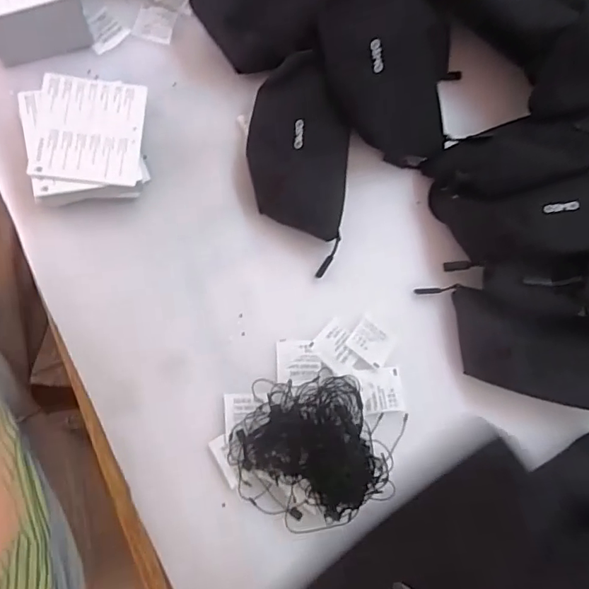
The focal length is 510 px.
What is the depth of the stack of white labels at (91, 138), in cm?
45.5
